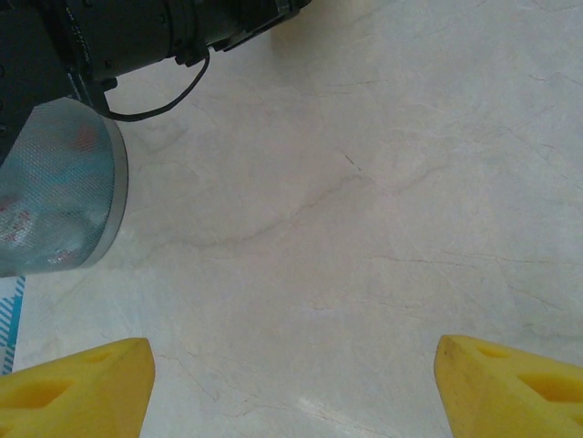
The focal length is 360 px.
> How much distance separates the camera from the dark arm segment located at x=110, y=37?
Around 17.4cm.
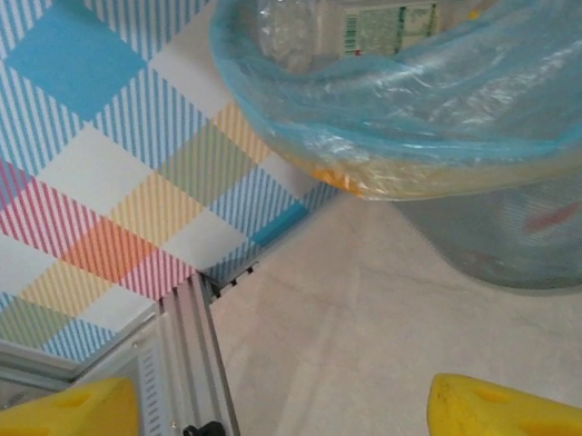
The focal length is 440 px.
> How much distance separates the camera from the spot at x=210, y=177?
Around 52.5cm.
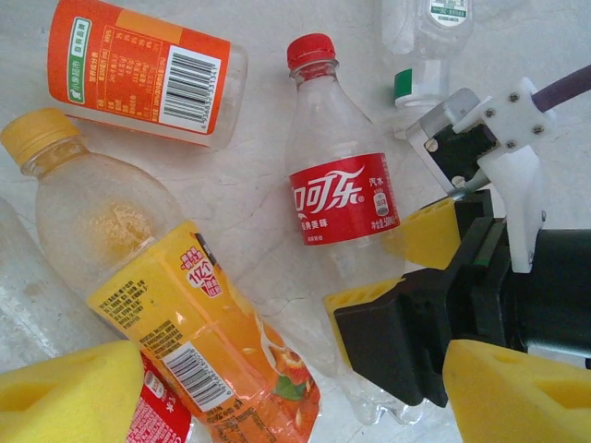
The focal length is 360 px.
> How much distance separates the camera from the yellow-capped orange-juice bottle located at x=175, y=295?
Around 16.0cm.
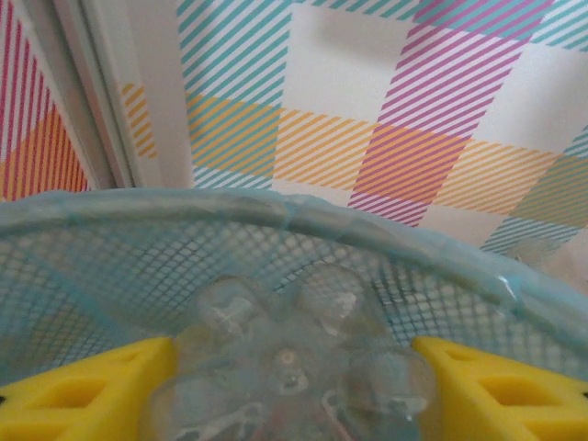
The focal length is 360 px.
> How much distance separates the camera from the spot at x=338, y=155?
Around 35.9cm.
